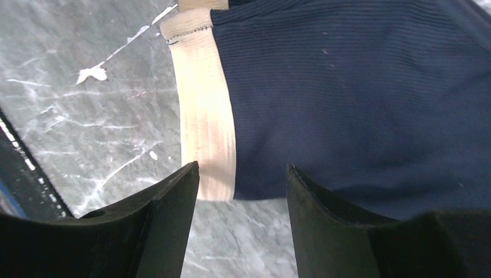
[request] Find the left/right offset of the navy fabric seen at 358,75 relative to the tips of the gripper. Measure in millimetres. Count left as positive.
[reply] -68
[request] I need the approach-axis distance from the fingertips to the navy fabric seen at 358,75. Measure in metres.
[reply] 0.038
